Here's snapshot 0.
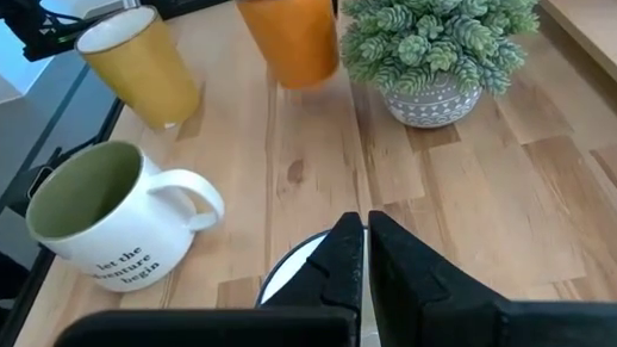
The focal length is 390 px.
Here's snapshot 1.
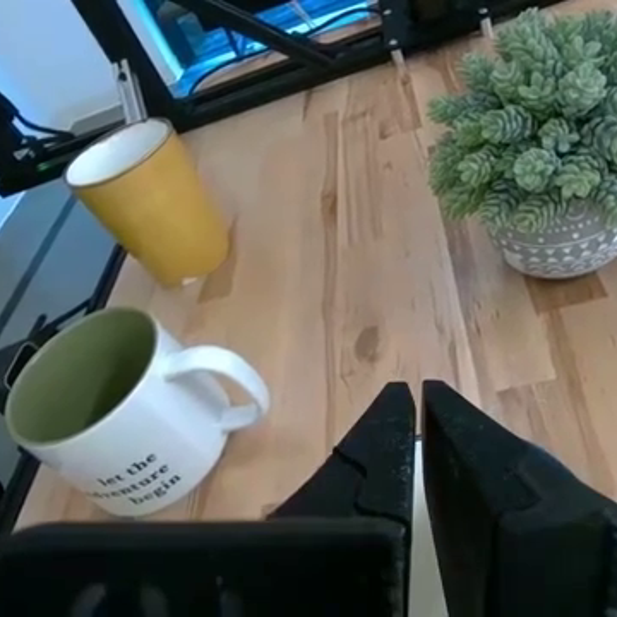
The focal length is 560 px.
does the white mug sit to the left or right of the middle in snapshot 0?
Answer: left
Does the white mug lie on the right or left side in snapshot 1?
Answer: left
